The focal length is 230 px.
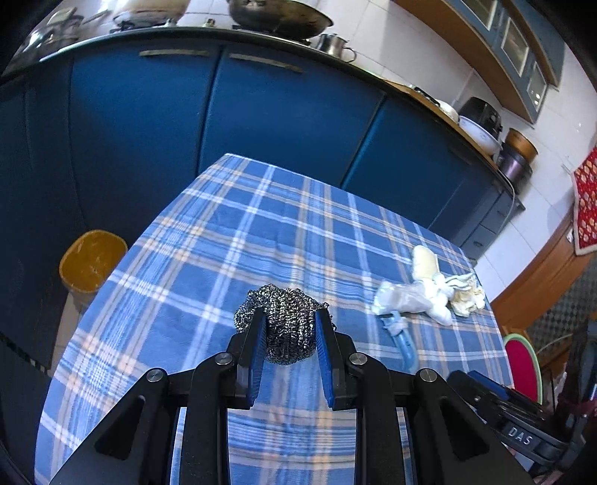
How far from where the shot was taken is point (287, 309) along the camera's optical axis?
11.9 centimetres

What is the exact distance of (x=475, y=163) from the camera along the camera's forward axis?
593 millimetres

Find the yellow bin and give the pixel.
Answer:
[91, 261]

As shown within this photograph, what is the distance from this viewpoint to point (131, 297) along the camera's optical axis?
6.17 inches

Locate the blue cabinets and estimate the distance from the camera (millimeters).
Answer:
(179, 123), 390 millimeters

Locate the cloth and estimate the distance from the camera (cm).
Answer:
[239, 239], 24.2 cm

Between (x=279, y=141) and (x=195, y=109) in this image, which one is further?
(x=279, y=141)

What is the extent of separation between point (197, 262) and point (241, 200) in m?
0.121

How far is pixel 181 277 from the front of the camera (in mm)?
187

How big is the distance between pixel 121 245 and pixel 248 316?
0.648m

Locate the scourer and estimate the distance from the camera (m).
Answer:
[286, 323], 0.115 m

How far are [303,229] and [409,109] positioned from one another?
467 mm

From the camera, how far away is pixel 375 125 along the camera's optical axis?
482 mm

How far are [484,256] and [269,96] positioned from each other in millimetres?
1530

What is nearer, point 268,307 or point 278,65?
point 268,307

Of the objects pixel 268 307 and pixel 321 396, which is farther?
pixel 321 396

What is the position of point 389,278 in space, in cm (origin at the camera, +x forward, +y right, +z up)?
(27.7, 12.3, -2.9)

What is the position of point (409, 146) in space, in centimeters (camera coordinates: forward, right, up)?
(53.0, 32.2, 30.3)

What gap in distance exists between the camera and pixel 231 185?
0.312m

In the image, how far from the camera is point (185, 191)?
0.272 metres

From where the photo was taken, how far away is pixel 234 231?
0.247 metres
